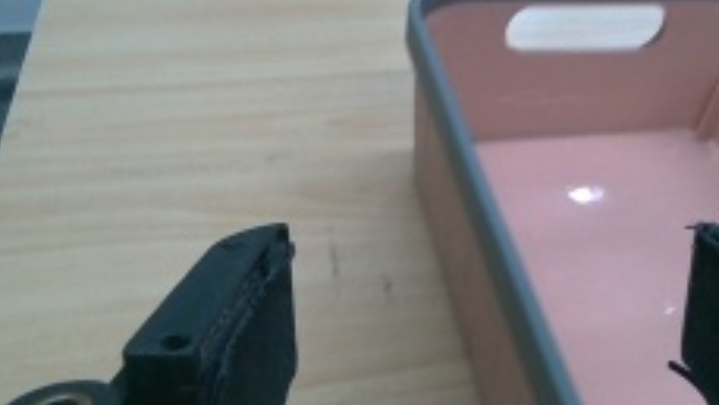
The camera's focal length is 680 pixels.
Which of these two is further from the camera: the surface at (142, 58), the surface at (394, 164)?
That would be the surface at (142, 58).
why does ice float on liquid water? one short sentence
Ice is less dense than liquid water because its molecules spread out into an open crystal structure.
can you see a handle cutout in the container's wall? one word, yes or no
Yes
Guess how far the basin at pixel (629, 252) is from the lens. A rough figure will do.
About 0.30 m.
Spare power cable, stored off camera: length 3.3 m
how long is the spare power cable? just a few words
3.3 m
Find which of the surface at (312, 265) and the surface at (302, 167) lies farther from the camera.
The surface at (302, 167) is the farther one.
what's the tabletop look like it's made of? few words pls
Light wood or wood-effect laminate
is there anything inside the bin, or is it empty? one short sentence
The part of the bin in view looks empty.
